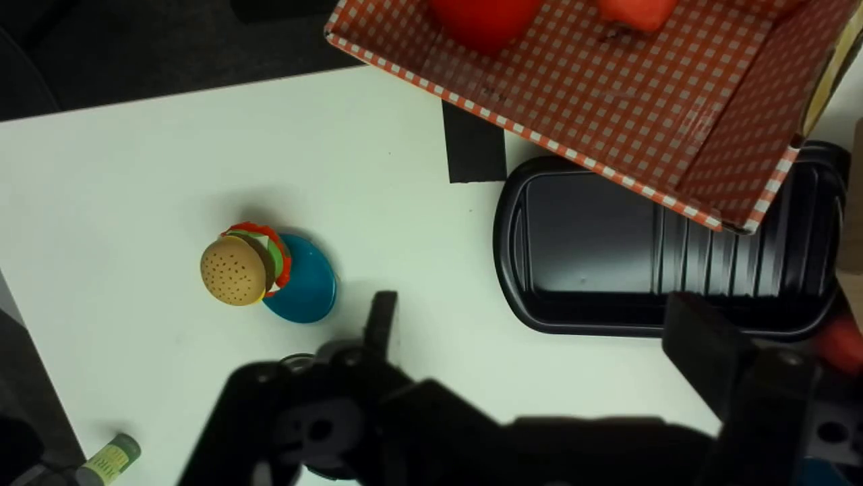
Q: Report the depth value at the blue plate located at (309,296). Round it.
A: 51cm
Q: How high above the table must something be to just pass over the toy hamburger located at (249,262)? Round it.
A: 7cm
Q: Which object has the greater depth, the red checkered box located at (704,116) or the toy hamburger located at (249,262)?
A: the toy hamburger
